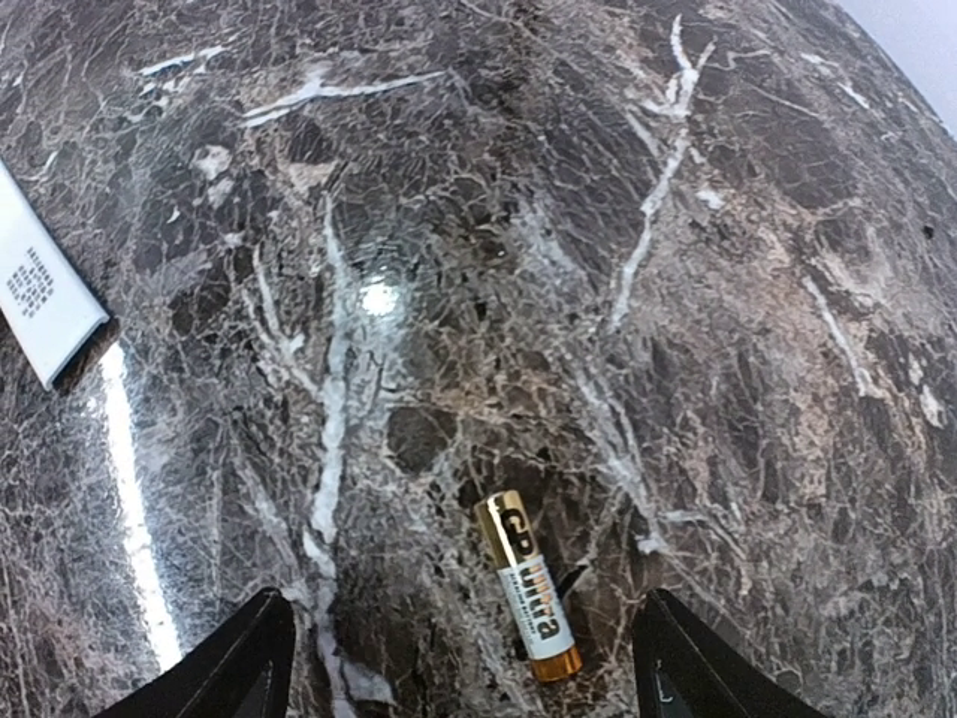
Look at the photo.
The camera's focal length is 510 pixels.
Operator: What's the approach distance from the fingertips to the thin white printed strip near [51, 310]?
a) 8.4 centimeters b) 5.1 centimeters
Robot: b
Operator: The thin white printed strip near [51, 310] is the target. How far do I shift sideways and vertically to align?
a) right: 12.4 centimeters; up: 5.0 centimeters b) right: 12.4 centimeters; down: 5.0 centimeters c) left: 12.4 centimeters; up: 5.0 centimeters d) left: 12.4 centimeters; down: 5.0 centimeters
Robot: c
